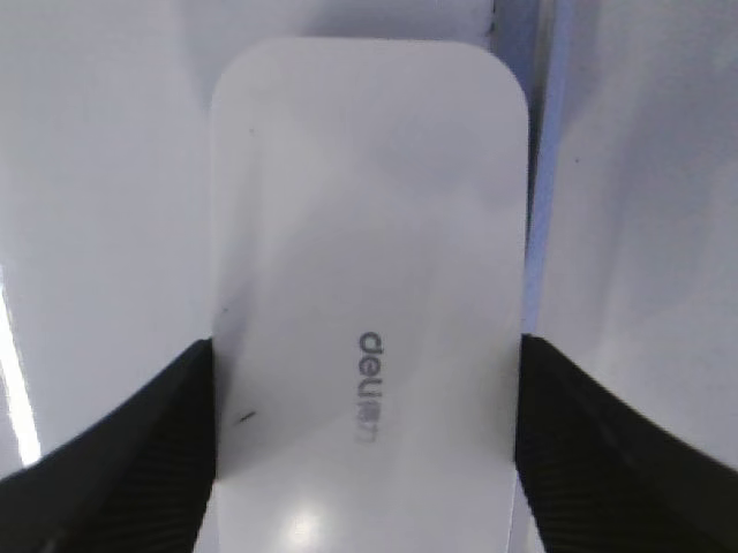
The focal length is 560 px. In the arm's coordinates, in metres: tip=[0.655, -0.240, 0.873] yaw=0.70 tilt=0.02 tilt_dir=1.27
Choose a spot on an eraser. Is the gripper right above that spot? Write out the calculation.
Eraser: at (369, 288)
Going straight down, the gripper lands at: (366, 374)
Offset right in the image ≈ 0.000 m
Offset up in the image ≈ 0.023 m
Image right, in the arm's axes = (cos(yaw), sin(yaw)) = (cos(0.70), sin(0.70)) = (0.765, 0.644)
Image up, in the arm's axes = (-sin(yaw), cos(yaw)) = (-0.644, 0.765)
Move = offset right × image right + offset up × image up = 0.000 × (0.765, 0.644) + 0.023 × (-0.644, 0.765) = (-0.015, 0.018) m
Goal = tip + move = (0.655, -0.240) + (-0.015, 0.018) = (0.640, -0.222) m
Length of the move = √((-0.015)² + 0.018²) = 0.023 m
Lined up (within 0.02 m)? 0.023 ≥ 0.02, so no
